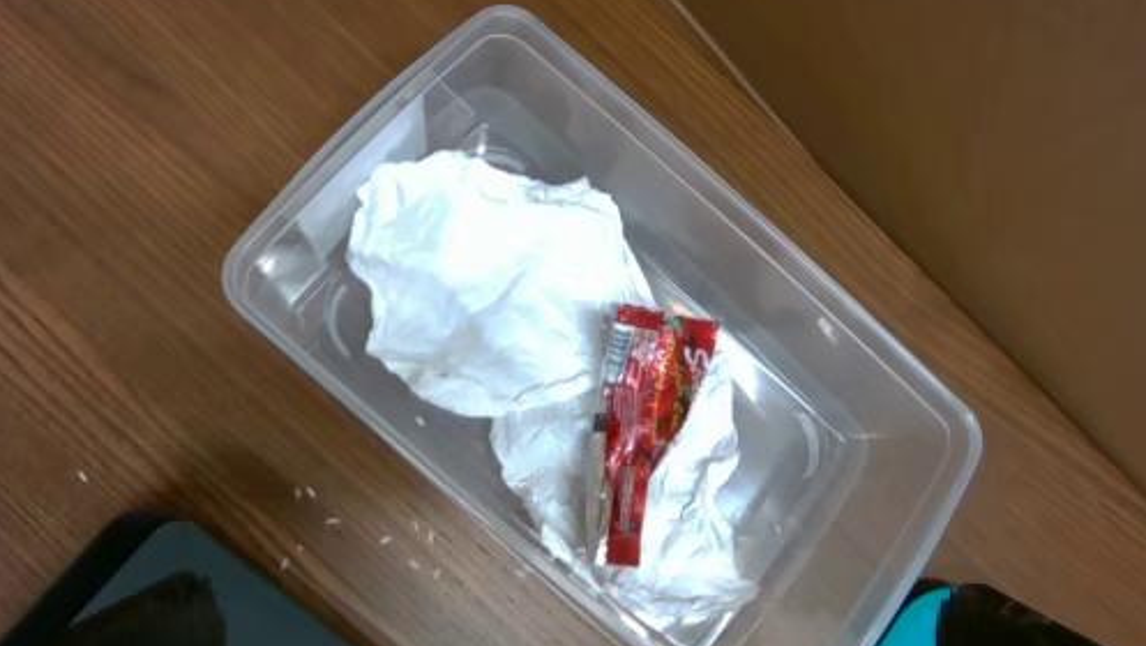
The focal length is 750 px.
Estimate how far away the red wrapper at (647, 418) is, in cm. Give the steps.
Actual size ≈ 13.2 cm
Edges: (621, 563), (666, 316)
Size in the image = √((666 - 621)² + (563 - 316)²) = 251 px
Distance from the camera = focal length · actual size / size in the image = 750 · 13.2 / 251 = 39.4 cm
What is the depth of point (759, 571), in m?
0.430
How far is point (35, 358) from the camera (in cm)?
37.1
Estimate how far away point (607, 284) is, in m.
0.412
